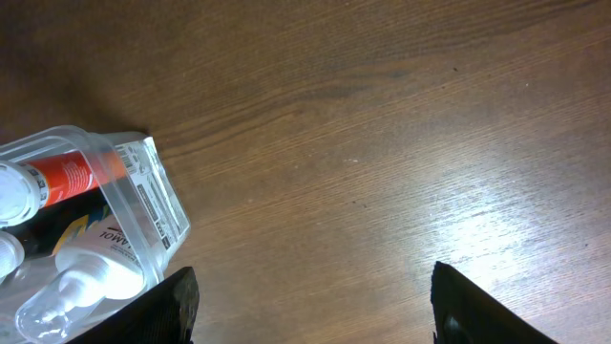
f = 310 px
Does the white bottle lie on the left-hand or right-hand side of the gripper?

left

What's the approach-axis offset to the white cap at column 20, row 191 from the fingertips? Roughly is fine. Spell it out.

sixty-five millimetres

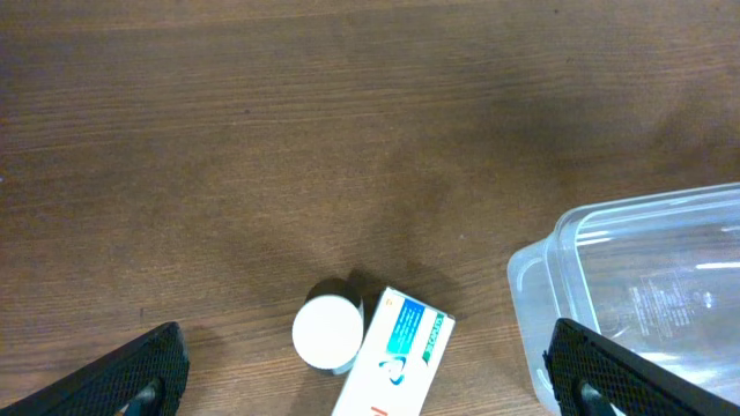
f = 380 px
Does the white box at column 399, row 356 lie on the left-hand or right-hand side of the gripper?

right

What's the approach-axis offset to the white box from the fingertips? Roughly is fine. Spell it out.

ninety-eight millimetres

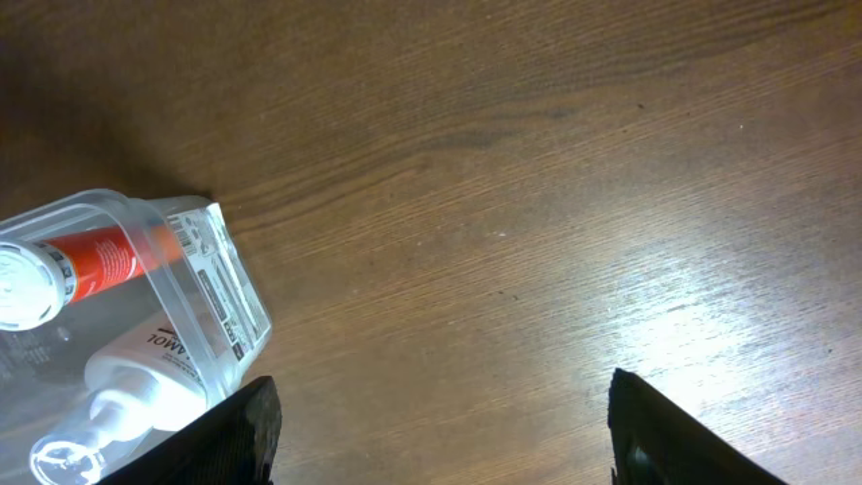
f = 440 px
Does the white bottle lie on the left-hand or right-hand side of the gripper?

left

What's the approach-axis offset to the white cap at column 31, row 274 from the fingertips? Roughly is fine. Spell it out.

sixty-seven millimetres

